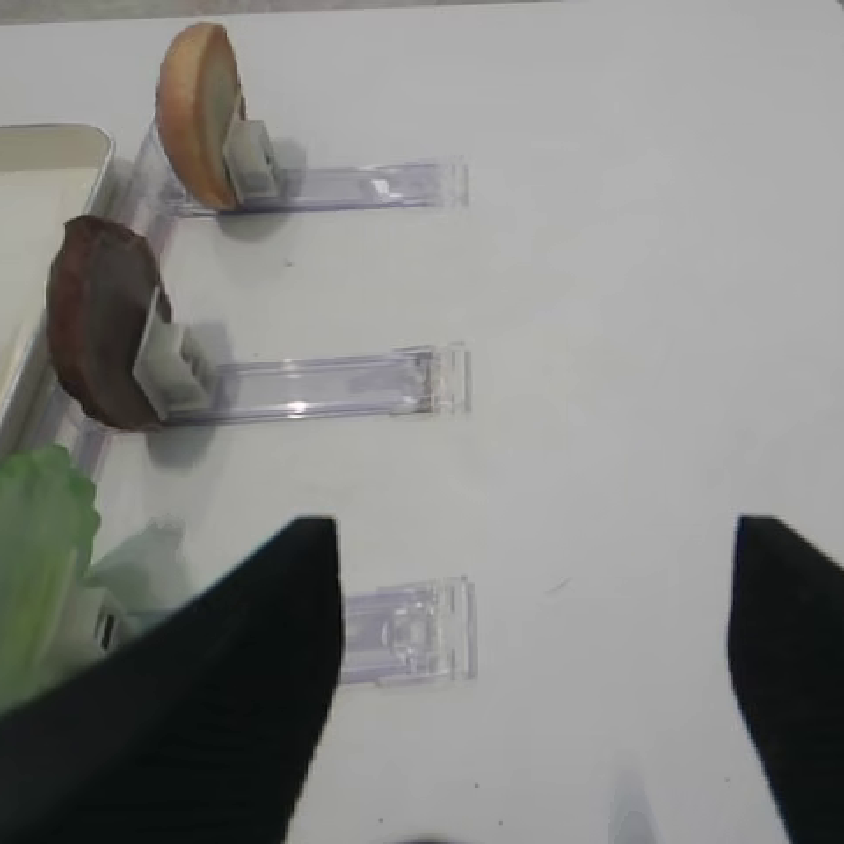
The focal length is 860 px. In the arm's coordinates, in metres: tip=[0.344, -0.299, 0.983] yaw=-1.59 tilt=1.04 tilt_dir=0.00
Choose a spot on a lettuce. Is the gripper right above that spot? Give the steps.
Lettuce: pixel (32, 556)
Going straight down, the gripper lands: below the image
Offset right in the image ≈ -0.171 m
Offset up in the image ≈ 0.078 m
Image right, in the arm's axes = (cos(yaw), sin(yaw)) = (cos(-1.59), sin(-1.59)) = (-0.019, -1.000)
Image up, in the arm's axes = (-sin(yaw), cos(yaw)) = (1.000, -0.019)
Move = offset right · image right + offset up · image up = -0.171 · (-0.019, -1.000) + 0.078 · (1.000, -0.019) = (0.081, 0.170) m
New position = tip + move = (0.344, -0.299) + (0.081, 0.170) = (0.425, -0.129) m
Length of the move = √(0.081² + 0.170²) = 0.188 m
Lined up (within 0.02 m)? 0.188 ≥ 0.02, so no
